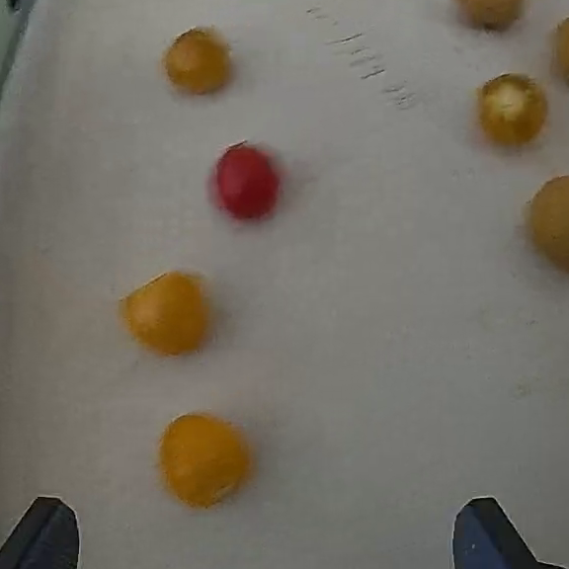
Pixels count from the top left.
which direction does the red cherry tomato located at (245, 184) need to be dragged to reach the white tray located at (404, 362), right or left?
right

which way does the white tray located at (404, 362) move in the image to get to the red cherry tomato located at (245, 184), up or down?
up

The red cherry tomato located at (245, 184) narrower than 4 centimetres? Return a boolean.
true

